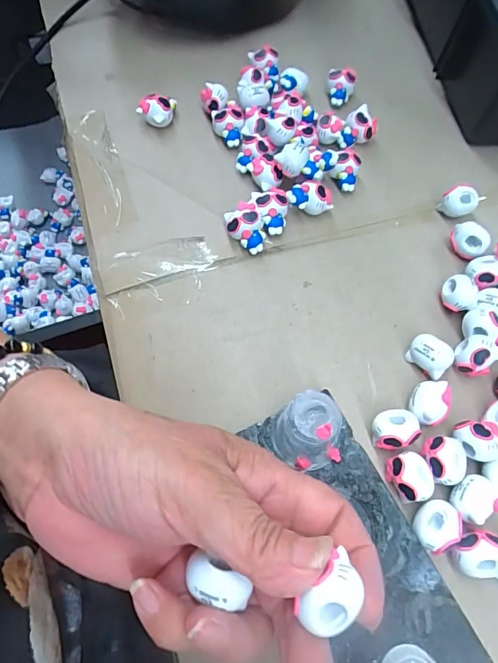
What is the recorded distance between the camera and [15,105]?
0.69 meters

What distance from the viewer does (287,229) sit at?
31.8cm

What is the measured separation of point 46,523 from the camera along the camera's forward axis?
166 mm

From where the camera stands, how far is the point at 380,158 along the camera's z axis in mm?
376

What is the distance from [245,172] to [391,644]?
31.0cm

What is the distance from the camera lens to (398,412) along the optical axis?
0.829 feet

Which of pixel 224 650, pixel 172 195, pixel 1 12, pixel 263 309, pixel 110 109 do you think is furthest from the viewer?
pixel 1 12

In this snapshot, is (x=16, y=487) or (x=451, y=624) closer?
(x=16, y=487)

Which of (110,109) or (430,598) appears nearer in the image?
(430,598)

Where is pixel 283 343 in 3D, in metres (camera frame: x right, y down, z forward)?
(0.022, 0.008, 0.284)

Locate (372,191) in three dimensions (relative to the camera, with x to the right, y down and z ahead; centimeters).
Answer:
(10.0, -11.3, 35.2)

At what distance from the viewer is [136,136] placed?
1.180 feet

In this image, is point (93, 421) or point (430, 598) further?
point (430, 598)

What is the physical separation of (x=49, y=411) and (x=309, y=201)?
225 millimetres

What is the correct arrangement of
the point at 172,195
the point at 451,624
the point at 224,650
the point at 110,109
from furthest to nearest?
the point at 110,109 → the point at 172,195 → the point at 451,624 → the point at 224,650

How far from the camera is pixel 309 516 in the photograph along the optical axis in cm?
17.4

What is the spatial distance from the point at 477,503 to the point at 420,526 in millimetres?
33

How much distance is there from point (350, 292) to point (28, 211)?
1.645 feet

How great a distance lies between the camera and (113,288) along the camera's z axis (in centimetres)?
30.1

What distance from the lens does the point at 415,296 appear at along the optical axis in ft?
0.99

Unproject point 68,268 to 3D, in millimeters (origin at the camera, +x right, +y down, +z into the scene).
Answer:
(-237, -83, 573)

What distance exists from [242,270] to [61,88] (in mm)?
246

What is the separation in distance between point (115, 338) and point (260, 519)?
0.17 metres
